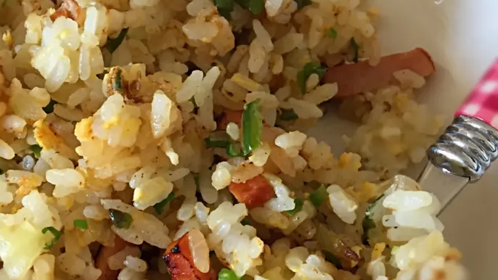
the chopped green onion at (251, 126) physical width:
0.5 cm.
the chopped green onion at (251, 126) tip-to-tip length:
1.4 cm.
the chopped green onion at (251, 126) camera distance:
26.2 cm.
